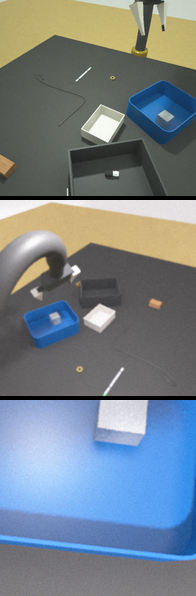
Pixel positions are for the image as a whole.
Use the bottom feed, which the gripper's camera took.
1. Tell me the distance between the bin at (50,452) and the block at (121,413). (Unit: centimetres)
7.0 cm
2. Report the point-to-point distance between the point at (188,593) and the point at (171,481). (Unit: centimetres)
9.6 cm
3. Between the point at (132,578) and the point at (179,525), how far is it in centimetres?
6.0 cm
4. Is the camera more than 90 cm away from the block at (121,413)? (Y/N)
N
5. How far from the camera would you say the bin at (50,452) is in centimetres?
40.8 cm
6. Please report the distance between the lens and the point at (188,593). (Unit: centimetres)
40.5 cm
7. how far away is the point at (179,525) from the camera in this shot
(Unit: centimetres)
40.9 cm
